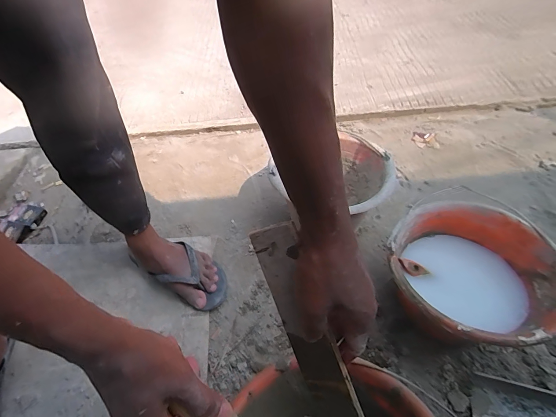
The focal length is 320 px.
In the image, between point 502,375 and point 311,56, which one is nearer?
point 311,56

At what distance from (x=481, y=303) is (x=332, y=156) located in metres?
0.472

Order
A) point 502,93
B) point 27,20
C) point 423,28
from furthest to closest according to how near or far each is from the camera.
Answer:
point 423,28 > point 502,93 > point 27,20

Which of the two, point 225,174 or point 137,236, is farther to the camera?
point 225,174

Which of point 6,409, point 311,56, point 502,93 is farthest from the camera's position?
point 502,93

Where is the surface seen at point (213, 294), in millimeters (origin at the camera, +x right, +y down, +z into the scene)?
(-130, 170, 618)

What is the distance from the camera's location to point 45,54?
395 millimetres

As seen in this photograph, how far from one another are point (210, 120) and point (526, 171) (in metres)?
0.882

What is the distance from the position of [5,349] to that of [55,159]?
0.348 metres

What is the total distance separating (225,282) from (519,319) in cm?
49.5

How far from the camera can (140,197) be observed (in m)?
0.594

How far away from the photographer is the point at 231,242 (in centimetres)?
72.5

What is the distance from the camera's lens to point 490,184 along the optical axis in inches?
32.44

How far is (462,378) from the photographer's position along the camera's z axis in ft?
1.812

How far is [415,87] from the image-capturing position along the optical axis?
3.634 feet

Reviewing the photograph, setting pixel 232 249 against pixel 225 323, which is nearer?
pixel 225 323

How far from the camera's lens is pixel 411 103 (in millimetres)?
1062

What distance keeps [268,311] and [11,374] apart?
0.458m

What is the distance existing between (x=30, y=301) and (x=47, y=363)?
17.03 inches

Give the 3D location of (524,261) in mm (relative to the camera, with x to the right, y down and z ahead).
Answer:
(389, 85, 554)

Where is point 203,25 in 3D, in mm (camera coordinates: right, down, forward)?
(-359, -862, 1470)

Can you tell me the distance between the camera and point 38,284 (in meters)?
0.217

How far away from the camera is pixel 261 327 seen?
602 mm
